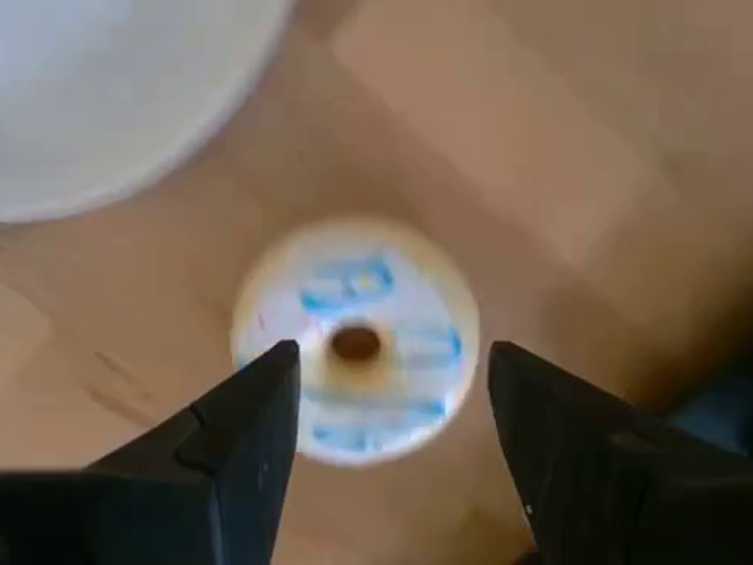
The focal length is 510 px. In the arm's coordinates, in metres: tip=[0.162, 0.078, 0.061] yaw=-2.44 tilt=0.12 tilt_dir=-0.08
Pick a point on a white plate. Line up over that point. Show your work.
White plate: at (38, 101)
Spot straight below the gripper: (405, 296)
Gap right in the image: about -0.123 m
Gap up in the image: about 0.059 m
Image right, in the arm's axes = (cos(yaw), sin(yaw)) = (cos(-2.44), sin(-2.44)) = (-0.764, -0.645)
Image up, in the arm's axes = (-sin(yaw), cos(yaw)) = (0.645, -0.764)
Move = gap right * image right + gap up * image up = -0.123 * (-0.764, -0.645) + 0.059 * (0.645, -0.764) = (0.132, 0.034) m
Goal = tip + move = (0.162, 0.078) + (0.132, 0.034) = (0.294, 0.112) m
Length of the move = sqrt(0.132^2 + 0.034^2) = 0.136 m
Lined up before the move (within 0.02 m)? 0.136 >= 0.02, so no
